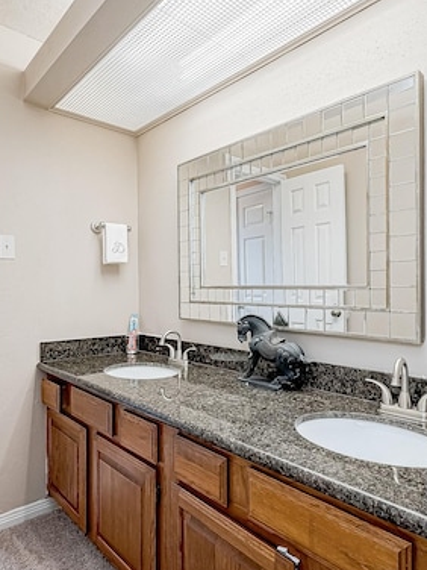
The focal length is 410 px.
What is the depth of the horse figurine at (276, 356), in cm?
150.8
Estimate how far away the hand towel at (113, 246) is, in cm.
231.8
